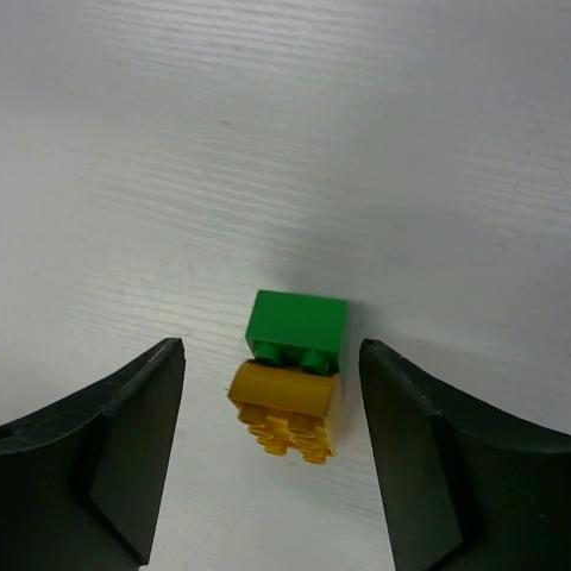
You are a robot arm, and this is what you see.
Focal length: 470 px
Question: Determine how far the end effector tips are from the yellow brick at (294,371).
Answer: around 0.4 in

